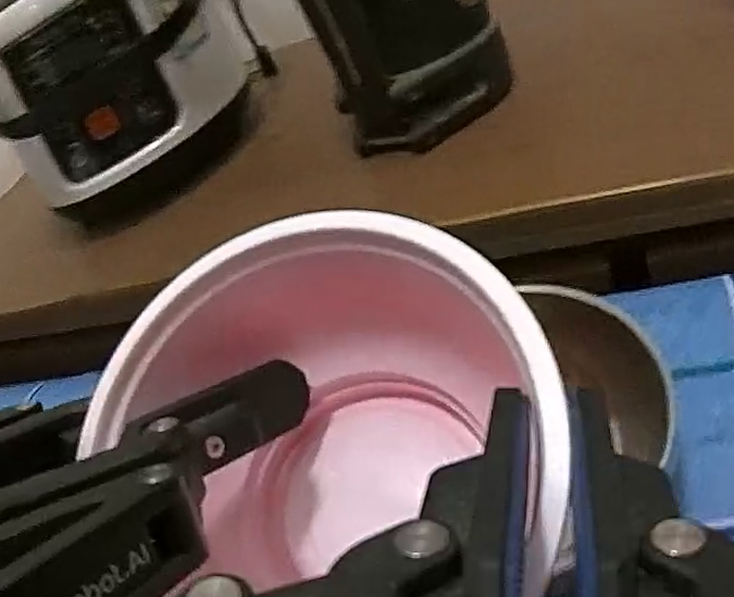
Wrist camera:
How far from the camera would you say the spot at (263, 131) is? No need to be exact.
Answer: ~53 centimeters.
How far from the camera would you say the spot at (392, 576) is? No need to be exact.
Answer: ~8 centimeters.
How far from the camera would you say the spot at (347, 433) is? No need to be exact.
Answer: ~18 centimeters.
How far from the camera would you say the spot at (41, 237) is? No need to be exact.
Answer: ~57 centimeters.
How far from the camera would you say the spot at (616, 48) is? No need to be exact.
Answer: ~42 centimeters.
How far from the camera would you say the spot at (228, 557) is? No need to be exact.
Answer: ~17 centimeters.
